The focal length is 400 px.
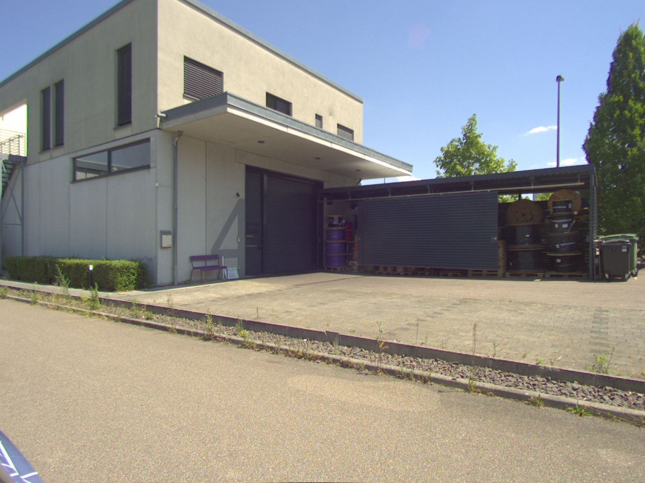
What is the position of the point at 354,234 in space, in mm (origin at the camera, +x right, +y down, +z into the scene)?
(1717, -389, 21379)

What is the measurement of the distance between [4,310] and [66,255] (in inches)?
257

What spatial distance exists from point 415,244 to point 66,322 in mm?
11863

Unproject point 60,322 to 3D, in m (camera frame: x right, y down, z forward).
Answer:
(-5.34, 1.61, 8.11)

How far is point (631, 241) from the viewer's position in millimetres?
12252

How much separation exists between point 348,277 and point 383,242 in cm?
217

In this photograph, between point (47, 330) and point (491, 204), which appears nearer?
point (47, 330)

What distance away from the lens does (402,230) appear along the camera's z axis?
16.1 meters

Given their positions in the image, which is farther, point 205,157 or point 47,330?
point 205,157

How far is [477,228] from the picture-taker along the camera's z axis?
14489 mm

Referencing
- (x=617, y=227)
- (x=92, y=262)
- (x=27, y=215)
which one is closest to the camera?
(x=92, y=262)

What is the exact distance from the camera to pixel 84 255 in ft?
48.1

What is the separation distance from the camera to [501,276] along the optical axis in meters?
14.5

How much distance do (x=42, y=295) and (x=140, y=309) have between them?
519 cm

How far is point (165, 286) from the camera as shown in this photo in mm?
12215

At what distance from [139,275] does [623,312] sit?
11576 millimetres

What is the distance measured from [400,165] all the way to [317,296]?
11.1 metres

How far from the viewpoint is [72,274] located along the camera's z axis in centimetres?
1253

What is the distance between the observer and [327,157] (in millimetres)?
16002

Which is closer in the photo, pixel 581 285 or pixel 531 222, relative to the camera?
pixel 581 285

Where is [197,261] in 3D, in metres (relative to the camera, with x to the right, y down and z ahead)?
(-4.14, 0.64, 13.24)

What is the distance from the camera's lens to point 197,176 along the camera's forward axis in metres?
13.3

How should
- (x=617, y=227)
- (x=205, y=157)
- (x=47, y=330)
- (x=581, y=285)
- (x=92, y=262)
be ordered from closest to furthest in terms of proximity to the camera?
(x=47, y=330) → (x=581, y=285) → (x=92, y=262) → (x=205, y=157) → (x=617, y=227)
